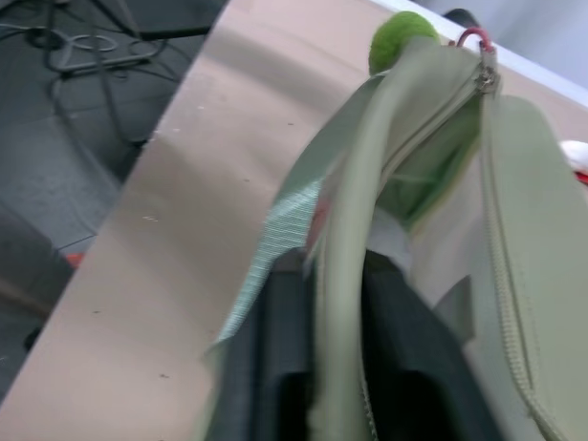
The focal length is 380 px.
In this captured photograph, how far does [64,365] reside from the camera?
0.170 metres

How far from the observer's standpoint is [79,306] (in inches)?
7.35

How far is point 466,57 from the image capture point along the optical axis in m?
0.128

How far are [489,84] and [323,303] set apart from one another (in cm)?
11.3

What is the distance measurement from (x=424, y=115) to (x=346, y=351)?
8.4 centimetres

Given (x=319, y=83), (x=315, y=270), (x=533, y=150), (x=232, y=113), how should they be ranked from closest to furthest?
(x=315, y=270) → (x=533, y=150) → (x=232, y=113) → (x=319, y=83)

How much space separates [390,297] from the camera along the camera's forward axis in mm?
66

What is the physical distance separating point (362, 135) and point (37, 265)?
439 mm

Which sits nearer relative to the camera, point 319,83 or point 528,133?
point 528,133

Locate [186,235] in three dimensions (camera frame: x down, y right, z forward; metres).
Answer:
(0.009, -0.067, 0.234)

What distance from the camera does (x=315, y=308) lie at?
67mm

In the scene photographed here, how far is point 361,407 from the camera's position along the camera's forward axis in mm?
63

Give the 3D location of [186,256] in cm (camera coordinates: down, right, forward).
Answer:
(2.2, -6.4, 22.5)

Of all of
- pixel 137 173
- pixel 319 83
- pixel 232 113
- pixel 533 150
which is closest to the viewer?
pixel 533 150

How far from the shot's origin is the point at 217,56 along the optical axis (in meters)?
0.360

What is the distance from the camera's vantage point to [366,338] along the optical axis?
2.62 inches

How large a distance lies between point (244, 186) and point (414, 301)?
22.0 cm

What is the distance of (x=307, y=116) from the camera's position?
35.5 cm

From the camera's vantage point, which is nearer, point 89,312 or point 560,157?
point 560,157

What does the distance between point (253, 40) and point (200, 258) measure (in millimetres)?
279

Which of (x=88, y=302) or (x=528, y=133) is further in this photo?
(x=88, y=302)

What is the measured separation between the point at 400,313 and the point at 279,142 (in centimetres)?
27.0

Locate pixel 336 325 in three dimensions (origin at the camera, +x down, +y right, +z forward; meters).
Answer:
(0.018, 0.007, 0.064)
